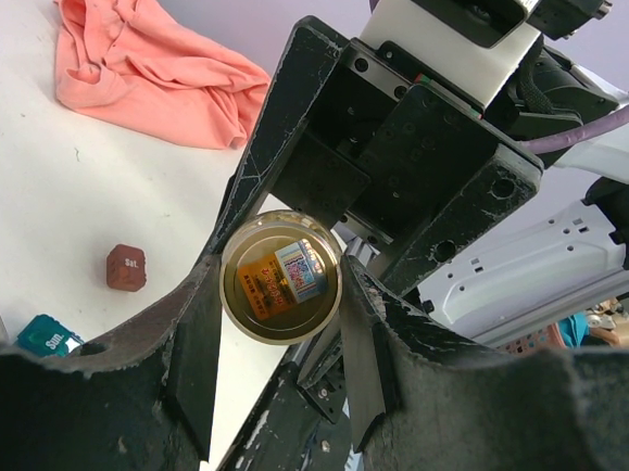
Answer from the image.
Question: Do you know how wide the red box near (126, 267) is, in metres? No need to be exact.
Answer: approximately 0.03 metres

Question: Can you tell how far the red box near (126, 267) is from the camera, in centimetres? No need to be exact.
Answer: approximately 37 centimetres

